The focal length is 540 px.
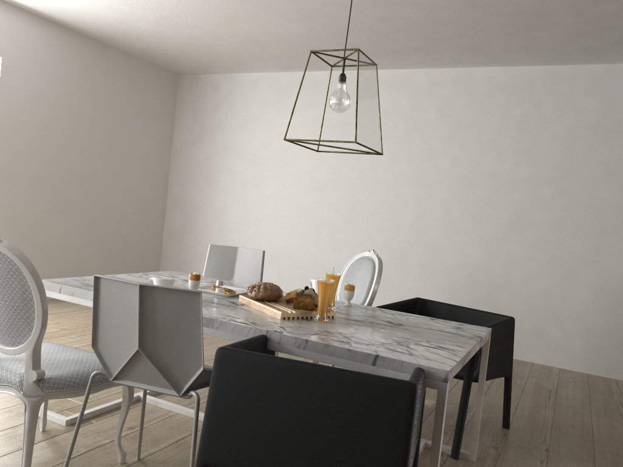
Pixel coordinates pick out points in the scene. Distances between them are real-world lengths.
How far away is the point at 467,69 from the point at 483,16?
3.73 ft

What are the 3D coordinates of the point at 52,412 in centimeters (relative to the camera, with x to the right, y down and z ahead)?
(-112, 77, 232)

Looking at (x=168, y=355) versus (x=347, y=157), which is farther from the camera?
(x=347, y=157)

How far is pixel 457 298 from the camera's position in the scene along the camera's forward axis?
4.59 metres

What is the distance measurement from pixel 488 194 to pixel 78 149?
3.64 meters

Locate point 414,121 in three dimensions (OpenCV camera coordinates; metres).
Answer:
(0.91, -0.99, 4.78)

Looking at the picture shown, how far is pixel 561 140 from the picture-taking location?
4.26 metres

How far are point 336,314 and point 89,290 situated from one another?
1.02 metres

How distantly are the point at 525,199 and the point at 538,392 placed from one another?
1.59m

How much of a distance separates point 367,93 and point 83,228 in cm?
381

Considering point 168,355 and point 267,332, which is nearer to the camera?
point 168,355

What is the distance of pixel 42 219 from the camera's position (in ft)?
15.2

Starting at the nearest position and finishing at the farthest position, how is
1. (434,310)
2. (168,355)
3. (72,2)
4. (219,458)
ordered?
1. (219,458)
2. (168,355)
3. (434,310)
4. (72,2)

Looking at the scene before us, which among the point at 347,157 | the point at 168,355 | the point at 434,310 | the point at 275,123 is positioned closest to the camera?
the point at 168,355

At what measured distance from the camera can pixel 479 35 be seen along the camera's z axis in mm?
3809

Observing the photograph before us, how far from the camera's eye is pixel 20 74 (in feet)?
14.2

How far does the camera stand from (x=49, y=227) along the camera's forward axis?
472 cm

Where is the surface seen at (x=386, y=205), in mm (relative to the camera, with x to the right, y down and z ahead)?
(675, -251, 4885)

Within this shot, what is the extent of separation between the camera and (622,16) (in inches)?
128

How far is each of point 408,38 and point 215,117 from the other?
2.46 m

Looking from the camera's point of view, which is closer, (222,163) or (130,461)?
(130,461)

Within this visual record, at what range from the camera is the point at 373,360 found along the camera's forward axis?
1.66 m

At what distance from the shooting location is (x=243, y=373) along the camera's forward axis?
1.48 m
